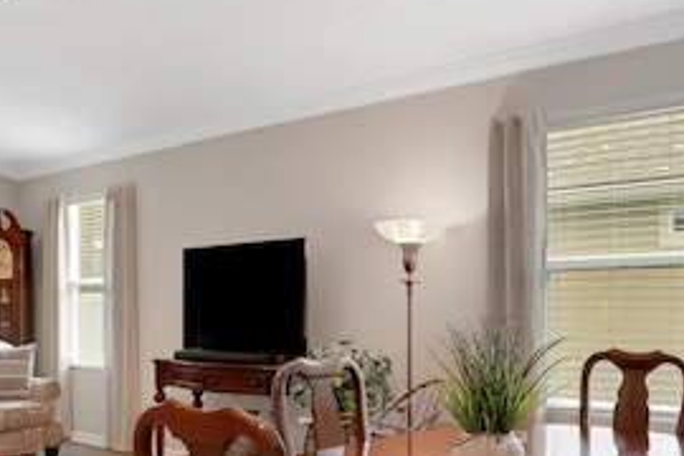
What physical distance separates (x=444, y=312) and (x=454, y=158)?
34.5 inches

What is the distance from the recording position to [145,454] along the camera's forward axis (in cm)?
143

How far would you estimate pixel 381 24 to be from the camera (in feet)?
13.6

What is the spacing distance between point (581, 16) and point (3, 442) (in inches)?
137

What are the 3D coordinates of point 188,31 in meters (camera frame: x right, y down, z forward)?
(-0.85, -1.08, 4.56)

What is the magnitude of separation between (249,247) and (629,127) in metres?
2.54

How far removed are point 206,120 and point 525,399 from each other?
170 inches

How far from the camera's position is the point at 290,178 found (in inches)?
212

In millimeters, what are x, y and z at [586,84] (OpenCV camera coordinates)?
(1240, -711, 4057)

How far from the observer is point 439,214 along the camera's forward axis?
14.9 feet

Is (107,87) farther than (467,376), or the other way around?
(107,87)

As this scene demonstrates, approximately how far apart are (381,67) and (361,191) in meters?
0.76

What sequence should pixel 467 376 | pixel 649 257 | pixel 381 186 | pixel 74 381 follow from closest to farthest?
pixel 467 376, pixel 649 257, pixel 381 186, pixel 74 381

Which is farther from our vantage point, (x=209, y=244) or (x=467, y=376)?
(x=209, y=244)

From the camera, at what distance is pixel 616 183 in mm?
3973

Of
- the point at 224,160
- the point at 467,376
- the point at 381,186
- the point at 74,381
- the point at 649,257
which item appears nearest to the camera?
the point at 467,376

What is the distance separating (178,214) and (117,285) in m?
0.86

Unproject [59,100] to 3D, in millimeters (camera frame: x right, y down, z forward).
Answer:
(-2017, -895, 5856)

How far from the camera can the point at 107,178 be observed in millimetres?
6815

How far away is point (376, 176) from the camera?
4872mm

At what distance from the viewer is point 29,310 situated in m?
7.32

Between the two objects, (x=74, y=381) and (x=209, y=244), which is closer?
(x=209, y=244)

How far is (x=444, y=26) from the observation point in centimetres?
410
